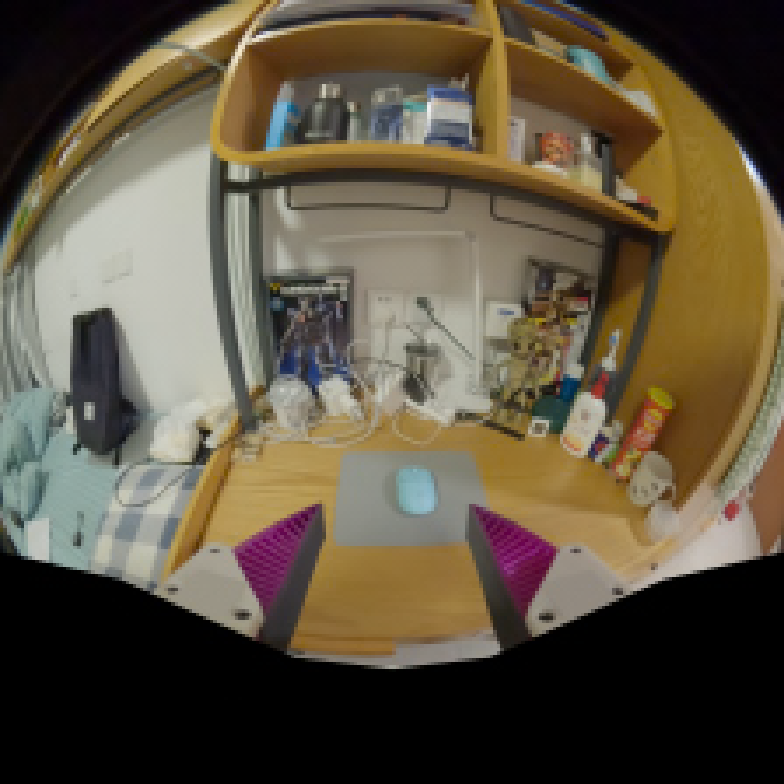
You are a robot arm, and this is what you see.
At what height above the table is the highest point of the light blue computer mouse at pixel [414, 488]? About 3 centimetres
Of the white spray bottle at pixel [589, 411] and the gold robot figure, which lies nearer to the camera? The white spray bottle
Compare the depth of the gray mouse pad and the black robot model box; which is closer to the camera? The gray mouse pad
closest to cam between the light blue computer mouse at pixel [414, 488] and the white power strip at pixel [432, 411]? The light blue computer mouse
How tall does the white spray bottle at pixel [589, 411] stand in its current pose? About 20 centimetres
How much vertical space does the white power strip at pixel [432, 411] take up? About 3 centimetres
